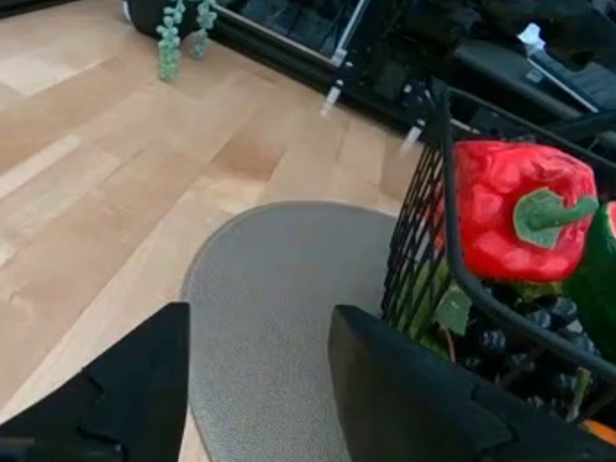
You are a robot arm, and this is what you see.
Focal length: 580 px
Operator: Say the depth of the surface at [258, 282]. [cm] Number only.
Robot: 36.8
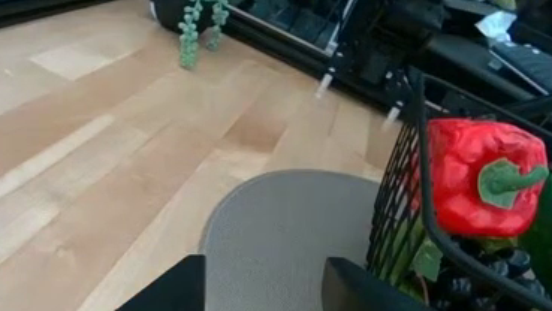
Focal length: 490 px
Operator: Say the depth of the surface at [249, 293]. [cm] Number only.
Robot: 30.7
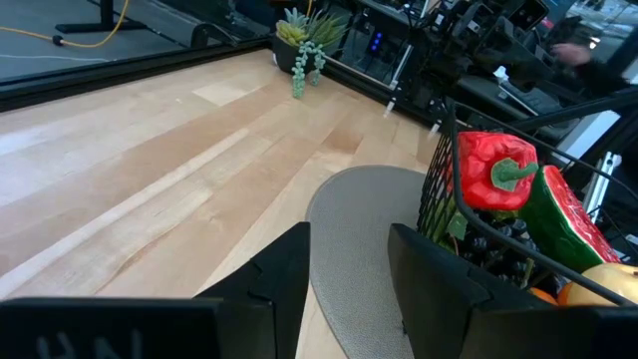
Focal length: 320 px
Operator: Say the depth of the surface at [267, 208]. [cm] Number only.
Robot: 32.1
